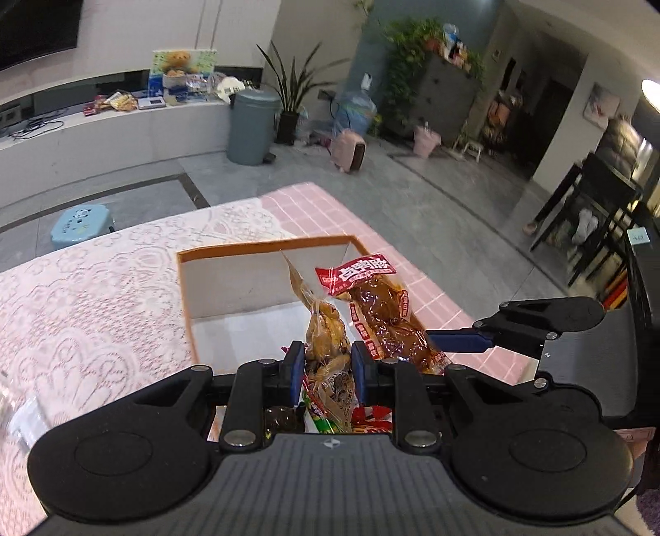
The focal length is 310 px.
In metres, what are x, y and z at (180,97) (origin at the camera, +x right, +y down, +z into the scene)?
(-0.765, -0.915, 1.245)

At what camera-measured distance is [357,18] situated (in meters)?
1.625

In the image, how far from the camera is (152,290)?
0.358 meters

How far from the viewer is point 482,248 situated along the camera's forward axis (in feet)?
5.176

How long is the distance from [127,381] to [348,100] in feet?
7.600

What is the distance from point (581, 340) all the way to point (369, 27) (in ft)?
8.146

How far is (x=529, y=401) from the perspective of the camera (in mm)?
63

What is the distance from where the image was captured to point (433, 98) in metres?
2.303

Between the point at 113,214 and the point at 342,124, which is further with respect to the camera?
the point at 342,124

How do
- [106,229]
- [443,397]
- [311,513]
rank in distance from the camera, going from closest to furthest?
[311,513] → [443,397] → [106,229]

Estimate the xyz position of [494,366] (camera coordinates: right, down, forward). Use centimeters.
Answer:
(26.2, 14.4, 42.6)

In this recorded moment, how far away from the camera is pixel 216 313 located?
0.358 metres

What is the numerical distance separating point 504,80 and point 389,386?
506.5 centimetres

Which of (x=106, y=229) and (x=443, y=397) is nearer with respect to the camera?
(x=443, y=397)

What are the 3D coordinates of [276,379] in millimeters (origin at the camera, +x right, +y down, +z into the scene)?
(-19, 36, 102)

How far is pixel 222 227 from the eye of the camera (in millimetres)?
490

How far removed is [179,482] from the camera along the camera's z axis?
43 mm

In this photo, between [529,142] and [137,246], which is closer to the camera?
[137,246]

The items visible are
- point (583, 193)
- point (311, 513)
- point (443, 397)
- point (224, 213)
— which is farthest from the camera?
point (583, 193)

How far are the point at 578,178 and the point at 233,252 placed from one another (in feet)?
8.554

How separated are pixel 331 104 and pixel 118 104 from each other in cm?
155.4

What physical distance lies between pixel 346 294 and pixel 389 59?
261.1cm

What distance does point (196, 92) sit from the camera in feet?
4.299
